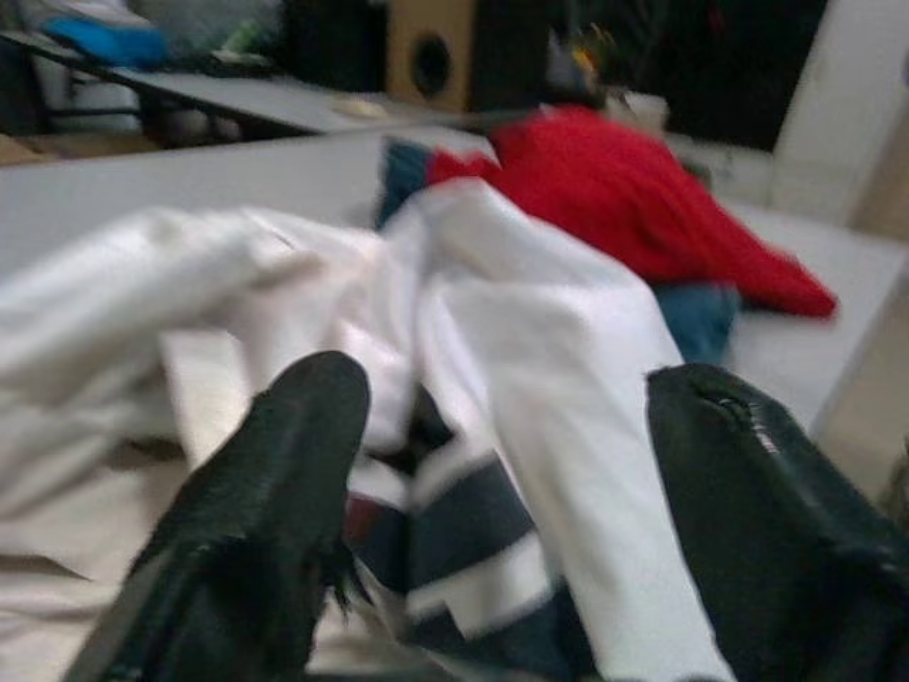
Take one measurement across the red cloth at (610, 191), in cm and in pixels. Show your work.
True size ≈ 27.4 cm
Opposite edges: (493, 139), (826, 288)
Size in pixels = √((826 - 493)² + (288 - 139)²) = 365 px
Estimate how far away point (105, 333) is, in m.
0.167
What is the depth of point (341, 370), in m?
0.096
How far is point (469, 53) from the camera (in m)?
1.028
